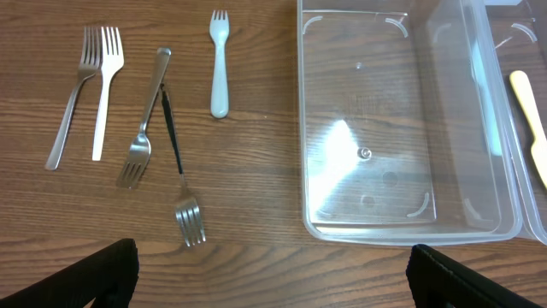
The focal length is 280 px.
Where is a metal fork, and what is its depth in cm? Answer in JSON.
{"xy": [90, 61], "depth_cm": 35.3}
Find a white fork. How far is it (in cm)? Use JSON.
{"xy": [113, 50], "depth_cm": 35.8}
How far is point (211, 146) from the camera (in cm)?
33.5
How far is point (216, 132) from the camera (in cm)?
33.9
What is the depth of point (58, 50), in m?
0.358
